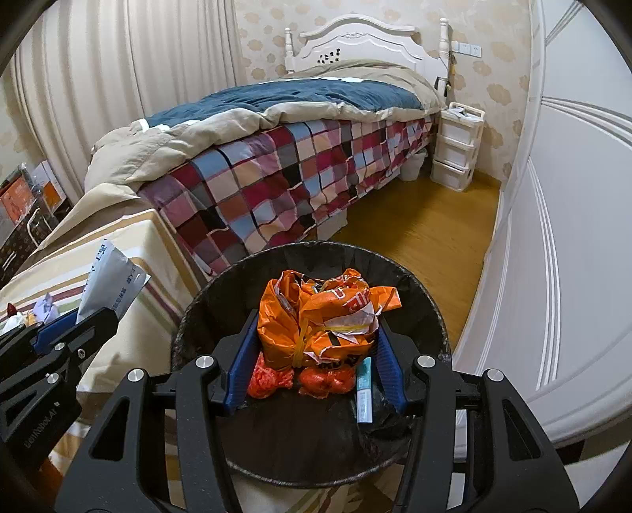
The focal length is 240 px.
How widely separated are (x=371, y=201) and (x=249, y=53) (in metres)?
2.040

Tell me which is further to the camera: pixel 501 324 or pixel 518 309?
pixel 501 324

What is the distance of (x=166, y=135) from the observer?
1.254 ft

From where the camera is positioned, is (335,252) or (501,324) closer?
(335,252)

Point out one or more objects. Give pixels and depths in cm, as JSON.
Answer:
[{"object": "crumpled orange wrapper", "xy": [320, 320], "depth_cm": 9.4}, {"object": "light blue stick pack", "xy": [364, 389], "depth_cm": 27.1}]

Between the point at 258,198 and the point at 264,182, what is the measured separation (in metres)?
0.042

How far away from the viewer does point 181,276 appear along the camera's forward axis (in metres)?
0.312

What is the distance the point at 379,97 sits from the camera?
2.692ft

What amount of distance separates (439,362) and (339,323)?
42 mm

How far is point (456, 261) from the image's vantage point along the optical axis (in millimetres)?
1026

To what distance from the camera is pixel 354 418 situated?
241mm

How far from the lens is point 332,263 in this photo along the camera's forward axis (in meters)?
0.303

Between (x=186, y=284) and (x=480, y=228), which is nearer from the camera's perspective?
(x=186, y=284)

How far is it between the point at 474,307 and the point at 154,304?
948 millimetres

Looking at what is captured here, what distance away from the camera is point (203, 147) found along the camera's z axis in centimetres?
43.3

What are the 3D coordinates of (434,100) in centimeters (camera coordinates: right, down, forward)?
(72.9, -96.0, 115.9)

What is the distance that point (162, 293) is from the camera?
0.734 feet

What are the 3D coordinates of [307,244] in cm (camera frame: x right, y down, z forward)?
(-1.2, -1.3, 30.6)
